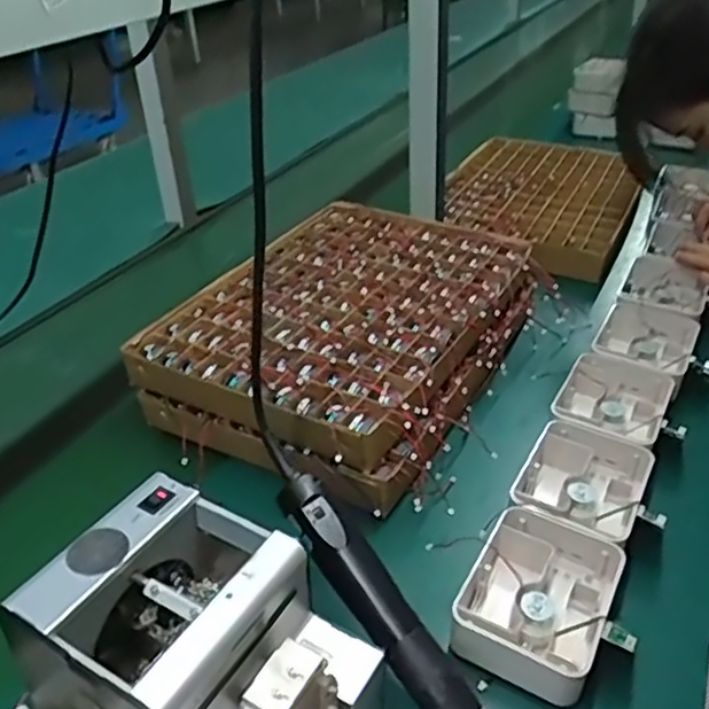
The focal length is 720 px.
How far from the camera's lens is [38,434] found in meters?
0.709

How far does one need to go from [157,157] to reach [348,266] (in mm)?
472

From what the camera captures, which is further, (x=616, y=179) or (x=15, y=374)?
(x=616, y=179)

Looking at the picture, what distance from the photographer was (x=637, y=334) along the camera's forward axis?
823 millimetres

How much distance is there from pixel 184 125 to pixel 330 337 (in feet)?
1.877

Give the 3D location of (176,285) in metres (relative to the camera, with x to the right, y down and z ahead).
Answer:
(-0.297, -0.116, 1.192)

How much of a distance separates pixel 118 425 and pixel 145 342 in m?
0.088

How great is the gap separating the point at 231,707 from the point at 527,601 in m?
0.226

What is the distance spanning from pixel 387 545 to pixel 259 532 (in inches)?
8.20

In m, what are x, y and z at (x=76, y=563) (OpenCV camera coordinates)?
(-0.160, 0.121, 0.414)

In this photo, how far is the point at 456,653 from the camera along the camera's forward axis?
523mm

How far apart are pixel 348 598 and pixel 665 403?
1.390 feet

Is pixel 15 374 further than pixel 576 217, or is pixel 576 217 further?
pixel 576 217

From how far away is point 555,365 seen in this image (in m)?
0.868

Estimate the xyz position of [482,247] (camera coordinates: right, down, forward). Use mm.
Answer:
(155, -130, 864)

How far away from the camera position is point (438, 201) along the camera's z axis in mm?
975

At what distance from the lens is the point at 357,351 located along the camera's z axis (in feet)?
2.271

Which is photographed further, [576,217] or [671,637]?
[576,217]

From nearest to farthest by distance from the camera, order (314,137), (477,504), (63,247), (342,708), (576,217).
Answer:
(342,708) → (477,504) → (576,217) → (63,247) → (314,137)

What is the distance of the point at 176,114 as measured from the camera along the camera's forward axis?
1.104 meters

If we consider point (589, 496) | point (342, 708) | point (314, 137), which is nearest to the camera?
point (342, 708)

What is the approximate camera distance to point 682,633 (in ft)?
1.776

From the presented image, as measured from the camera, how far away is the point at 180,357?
0.704 meters
